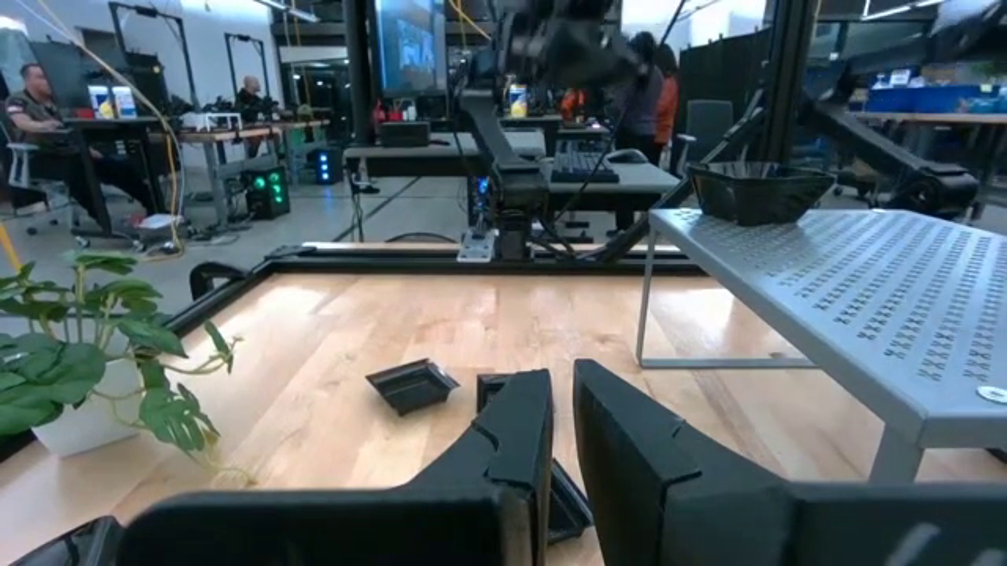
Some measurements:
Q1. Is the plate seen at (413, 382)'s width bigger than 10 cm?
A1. No.

